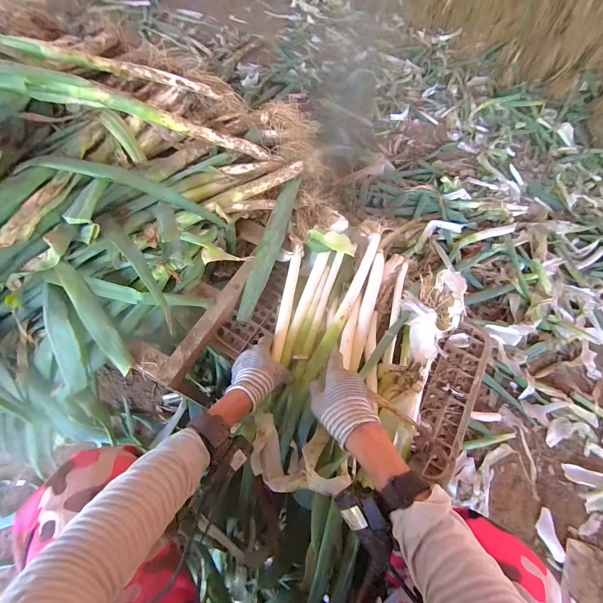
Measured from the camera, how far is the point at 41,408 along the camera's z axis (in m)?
0.47

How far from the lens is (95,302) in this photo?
44.7 cm

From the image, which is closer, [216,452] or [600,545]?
[216,452]

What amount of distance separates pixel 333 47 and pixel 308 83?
1.207ft

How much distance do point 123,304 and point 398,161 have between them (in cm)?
119.7

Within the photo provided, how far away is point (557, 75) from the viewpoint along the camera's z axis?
4.686 ft

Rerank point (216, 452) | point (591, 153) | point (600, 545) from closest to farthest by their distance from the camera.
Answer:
point (216, 452), point (600, 545), point (591, 153)

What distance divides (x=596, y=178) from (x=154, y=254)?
1733mm

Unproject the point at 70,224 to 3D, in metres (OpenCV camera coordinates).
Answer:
(-0.334, -0.111, 0.415)

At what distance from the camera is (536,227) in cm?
111.3

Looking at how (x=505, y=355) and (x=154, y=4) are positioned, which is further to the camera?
(x=154, y=4)

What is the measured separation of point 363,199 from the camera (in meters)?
1.05

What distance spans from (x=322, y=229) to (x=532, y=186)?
117.6 cm

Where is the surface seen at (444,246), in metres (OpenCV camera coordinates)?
(0.497, -0.192, 0.997)

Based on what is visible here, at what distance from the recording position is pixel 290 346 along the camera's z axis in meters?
0.53

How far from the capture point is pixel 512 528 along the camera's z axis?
0.70m

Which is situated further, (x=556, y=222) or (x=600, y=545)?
(x=556, y=222)

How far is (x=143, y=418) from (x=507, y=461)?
95.1 cm

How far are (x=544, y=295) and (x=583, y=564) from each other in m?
0.71

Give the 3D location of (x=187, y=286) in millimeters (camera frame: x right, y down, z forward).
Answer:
(-206, -27, 520)

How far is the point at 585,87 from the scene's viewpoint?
54.90 inches

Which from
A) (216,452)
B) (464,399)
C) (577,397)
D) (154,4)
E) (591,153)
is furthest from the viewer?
(154,4)

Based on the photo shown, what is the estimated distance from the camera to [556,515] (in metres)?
0.71
